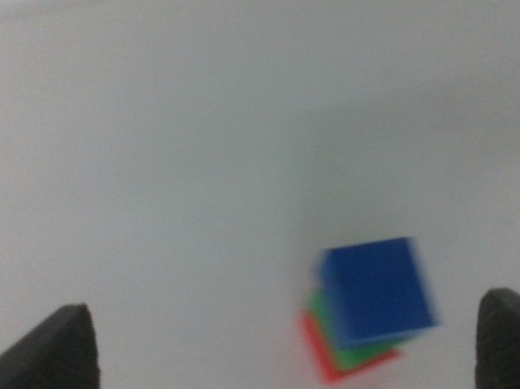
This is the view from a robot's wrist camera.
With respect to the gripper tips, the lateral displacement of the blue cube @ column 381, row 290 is 2.1 inches right.
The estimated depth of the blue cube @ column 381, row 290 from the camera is 13.0 inches.
